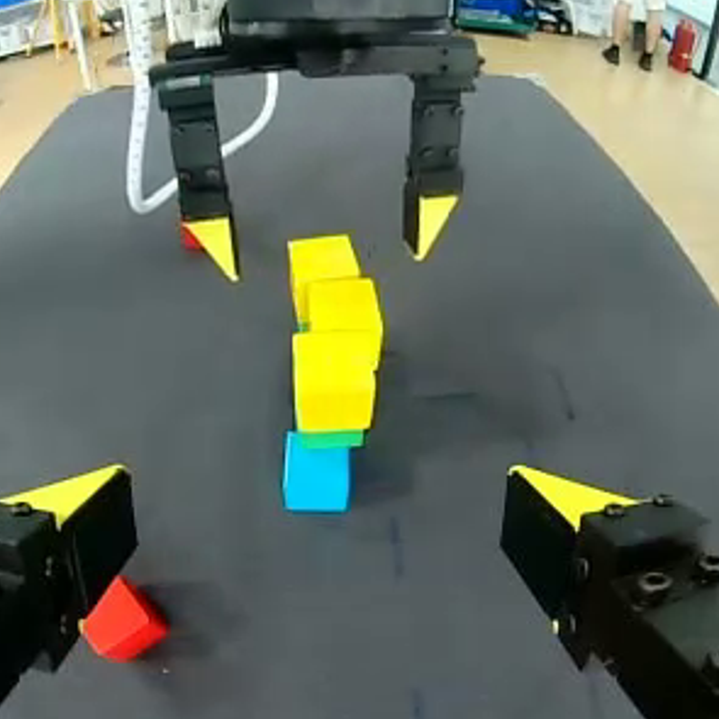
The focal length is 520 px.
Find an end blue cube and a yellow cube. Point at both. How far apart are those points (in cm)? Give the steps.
End blue cube: at (313, 471), depth ≈ 22.9 cm
Yellow cube: at (325, 257), depth ≈ 24.5 cm
Difference across the image ≈ 10.0 cm
Depth difference = 24.5 − 22.9 = 1.6 cm
Distance = √(difference across the image² + depth difference²) = √(10.0² + 1.6²) = 10.1 cm
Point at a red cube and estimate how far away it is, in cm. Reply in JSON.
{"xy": [123, 627], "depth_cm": 16.7}
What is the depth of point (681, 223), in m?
1.739
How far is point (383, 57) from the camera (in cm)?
19.0
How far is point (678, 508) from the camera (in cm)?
6.6
